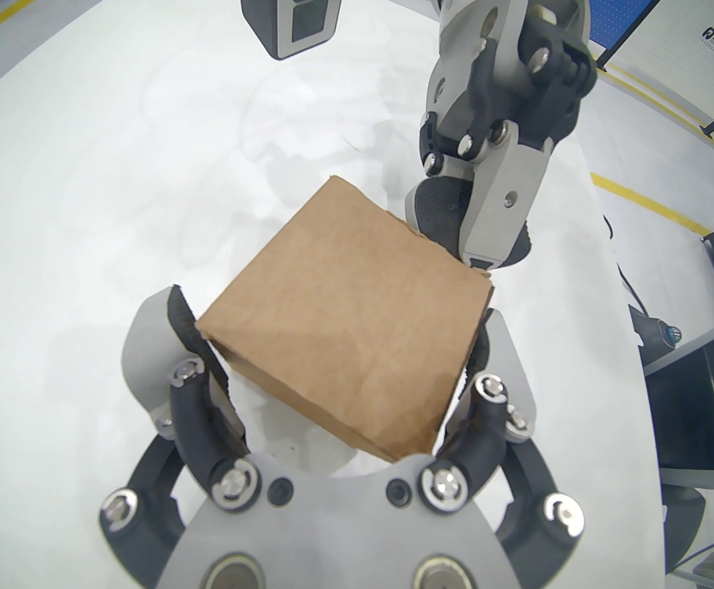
Euclidean distance point [486, 62] to the carton at [348, 328]:
10.3 centimeters.
farther from camera (point [356, 210] vs the carton at [348, 328]):
Point [356, 210].
point [486, 62] depth:
9.3 centimeters.
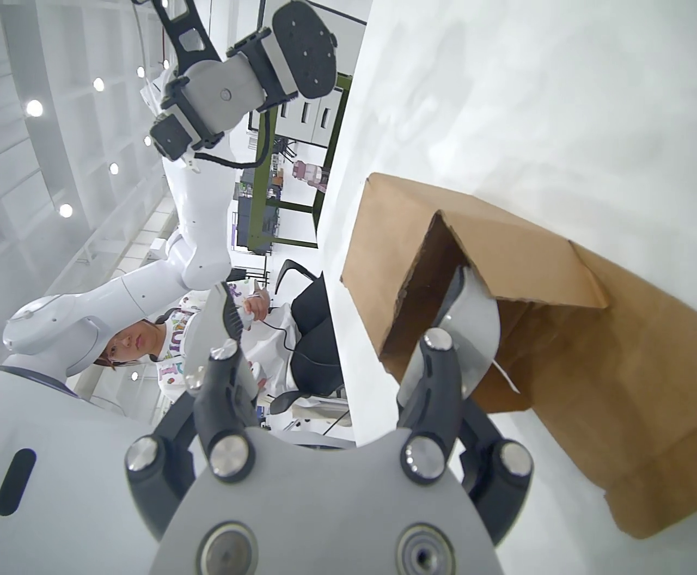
Euclidean distance the carton at [490, 263] to point [318, 283]:
78.7 centimeters.
farther from camera (point [318, 283] vs the carton at [490, 263]):
Point [318, 283].
point [581, 226] depth:
11.5 centimeters.
